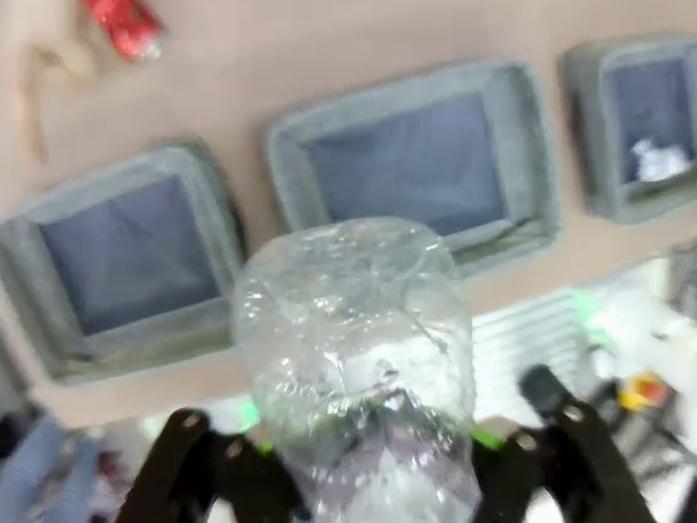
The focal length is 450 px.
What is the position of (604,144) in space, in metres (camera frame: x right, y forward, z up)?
(0.291, 0.442, 0.135)

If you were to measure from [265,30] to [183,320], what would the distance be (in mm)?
349

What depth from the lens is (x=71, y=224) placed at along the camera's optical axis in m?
0.461

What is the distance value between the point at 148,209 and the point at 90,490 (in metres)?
1.460

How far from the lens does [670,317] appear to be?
62.2cm

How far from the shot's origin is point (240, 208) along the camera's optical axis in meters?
0.492

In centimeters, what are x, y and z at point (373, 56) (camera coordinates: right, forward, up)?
(2.7, 45.4, 22.4)

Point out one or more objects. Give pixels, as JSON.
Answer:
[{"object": "bottle", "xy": [360, 357]}]

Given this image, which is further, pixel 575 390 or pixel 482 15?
pixel 575 390

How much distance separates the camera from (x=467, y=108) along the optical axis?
1.573ft

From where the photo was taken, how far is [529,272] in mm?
566

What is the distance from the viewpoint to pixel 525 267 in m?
0.563

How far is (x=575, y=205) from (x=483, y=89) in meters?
0.205

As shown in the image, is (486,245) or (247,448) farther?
(486,245)

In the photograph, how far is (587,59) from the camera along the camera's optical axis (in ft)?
1.381

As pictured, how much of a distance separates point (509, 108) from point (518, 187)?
3.82 inches

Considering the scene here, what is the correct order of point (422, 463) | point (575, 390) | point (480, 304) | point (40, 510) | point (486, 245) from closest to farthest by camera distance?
point (422, 463) → point (486, 245) → point (480, 304) → point (575, 390) → point (40, 510)

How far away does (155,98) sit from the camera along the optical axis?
43.7cm
